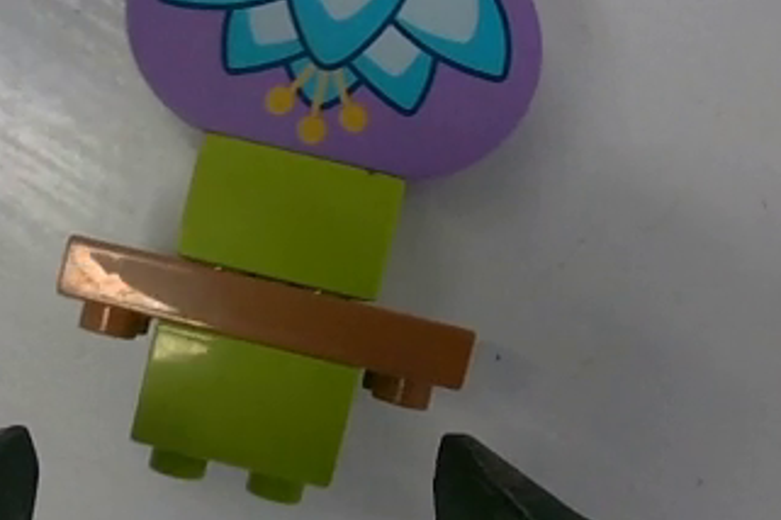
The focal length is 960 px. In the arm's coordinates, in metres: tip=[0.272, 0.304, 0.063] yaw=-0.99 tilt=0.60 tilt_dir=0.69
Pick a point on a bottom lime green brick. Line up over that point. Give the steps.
Bottom lime green brick: pixel (237, 402)
Where the gripper would land: (231, 453)
Error right in the image ≈ 0.001 m
Error up in the image ≈ 0.011 m
Image right, in the arm's axes = (cos(yaw), sin(yaw)) = (cos(-0.99), sin(-0.99)) = (0.549, -0.836)
Image up, in the arm's axes = (-sin(yaw), cos(yaw)) = (0.836, 0.549)
Move = error right × image right + error up × image up = 0.001 × (0.549, -0.836) + 0.011 × (0.836, 0.549) = (0.010, 0.005) m
Target = tip + move = (0.272, 0.304) + (0.010, 0.005) = (0.282, 0.309) m
Distance to move = √(0.010² + 0.005²) = 0.011 m
Lined up before moving (within 0.02 m)? 0.011 < 0.02, so yes
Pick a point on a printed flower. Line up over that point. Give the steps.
Printed flower: pixel (351, 6)
Where the gripper would land: (231, 453)
Error right in the image ≈ 0.017 m
Error up in the image ≈ 0.066 m
Image right, in the arm's axes = (cos(yaw), sin(yaw)) = (cos(-0.99), sin(-0.99)) = (0.549, -0.836)
Image up, in the arm's axes = (-sin(yaw), cos(yaw)) = (0.836, 0.549)
Move = error right × image right + error up × image up = 0.017 × (0.549, -0.836) + 0.066 × (0.836, 0.549) = (0.065, 0.022) m
Target = tip + move = (0.272, 0.304) + (0.065, 0.022) = (0.337, 0.326) m
Distance to move = √(0.065² + 0.022²) = 0.069 m
Lined up before moving (within 0.02 m)? 0.069 ≥ 0.02, so no
